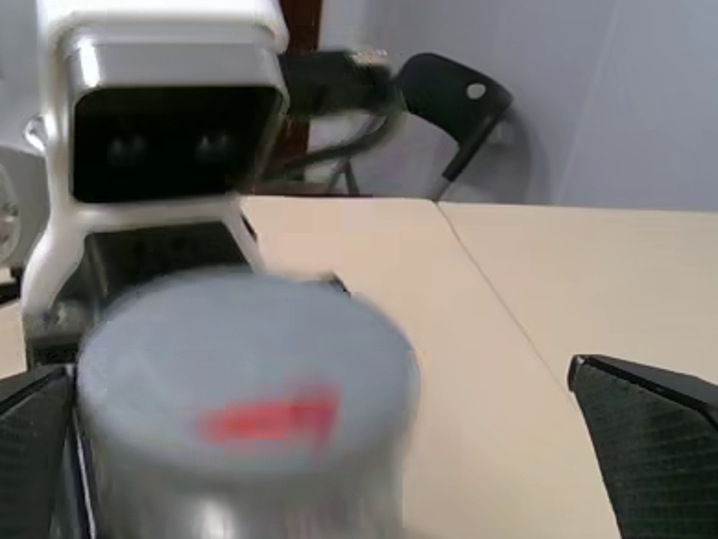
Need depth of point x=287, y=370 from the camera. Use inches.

Its depth is about 3.7 in.

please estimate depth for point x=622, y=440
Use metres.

I'd estimate 0.094 m.

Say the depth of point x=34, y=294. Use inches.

Maybe 6.6 in.

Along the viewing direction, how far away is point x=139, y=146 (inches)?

That's 5.5 in.

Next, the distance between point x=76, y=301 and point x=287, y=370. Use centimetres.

Close to 8.5 cm.

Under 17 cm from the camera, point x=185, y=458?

Yes

